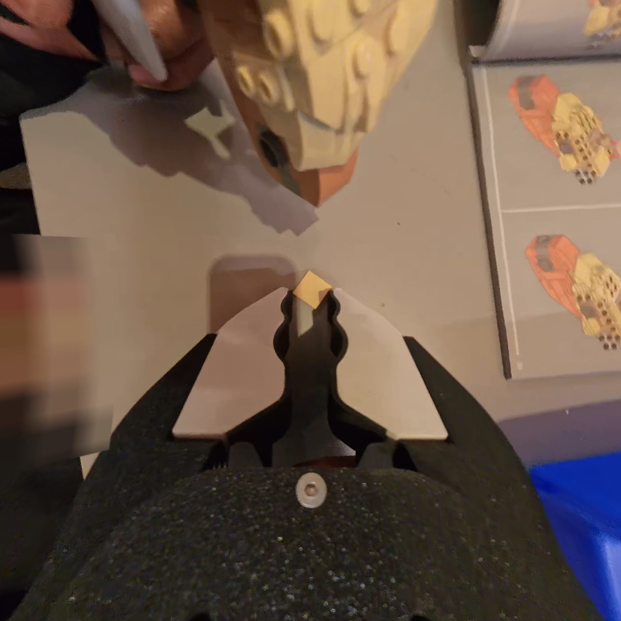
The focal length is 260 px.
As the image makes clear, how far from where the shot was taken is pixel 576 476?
12.7 centimetres

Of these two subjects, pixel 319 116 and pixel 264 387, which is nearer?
pixel 319 116

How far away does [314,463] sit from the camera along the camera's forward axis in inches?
5.57

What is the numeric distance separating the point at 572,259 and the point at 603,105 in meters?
0.097

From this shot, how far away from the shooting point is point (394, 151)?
0.512 feet

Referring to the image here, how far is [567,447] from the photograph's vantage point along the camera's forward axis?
14.7cm

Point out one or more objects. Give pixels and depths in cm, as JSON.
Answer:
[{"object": "small tan tile", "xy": [311, 289], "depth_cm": 14.9}, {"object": "model", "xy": [319, 84], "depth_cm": 4.7}]

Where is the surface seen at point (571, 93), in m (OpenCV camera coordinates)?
(0.157, -0.130, 0.156)

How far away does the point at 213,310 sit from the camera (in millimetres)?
147

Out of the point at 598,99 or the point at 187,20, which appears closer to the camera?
the point at 187,20

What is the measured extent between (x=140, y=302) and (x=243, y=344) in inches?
3.62

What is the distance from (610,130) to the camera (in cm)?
15.6

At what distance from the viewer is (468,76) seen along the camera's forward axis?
0.524ft

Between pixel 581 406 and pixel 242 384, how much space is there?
0.192 meters

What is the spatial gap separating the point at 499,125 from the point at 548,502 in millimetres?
198

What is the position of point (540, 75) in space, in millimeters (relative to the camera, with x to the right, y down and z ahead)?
(138, -141, 156)

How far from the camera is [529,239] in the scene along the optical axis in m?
0.151

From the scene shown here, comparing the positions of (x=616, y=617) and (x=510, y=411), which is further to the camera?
(x=510, y=411)
